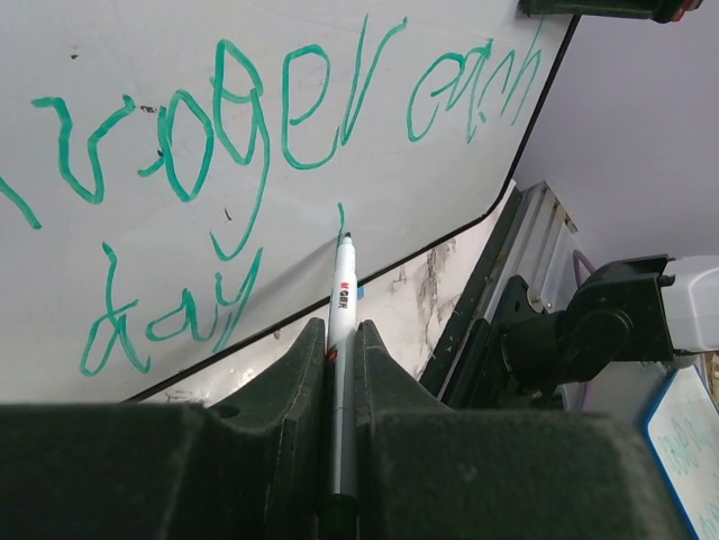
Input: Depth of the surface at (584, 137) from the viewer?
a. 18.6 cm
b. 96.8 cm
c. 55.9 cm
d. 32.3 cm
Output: c
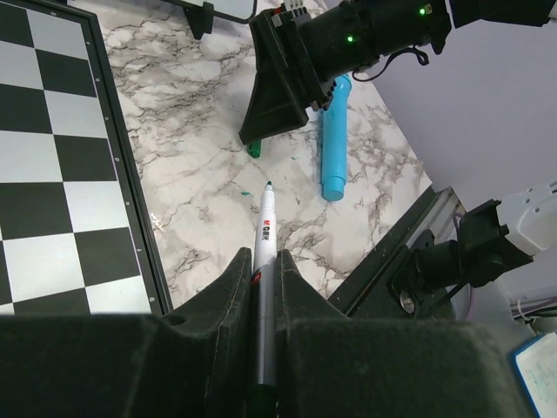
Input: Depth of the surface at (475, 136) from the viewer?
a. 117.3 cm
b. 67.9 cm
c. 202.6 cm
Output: b
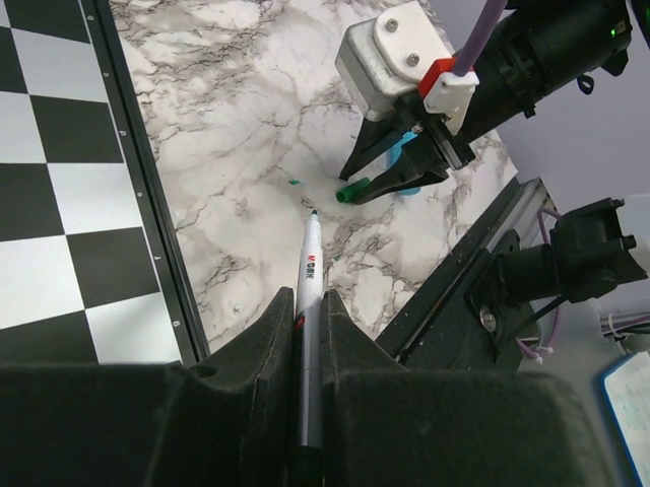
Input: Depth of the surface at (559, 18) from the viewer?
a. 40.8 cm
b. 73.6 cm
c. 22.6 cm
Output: c
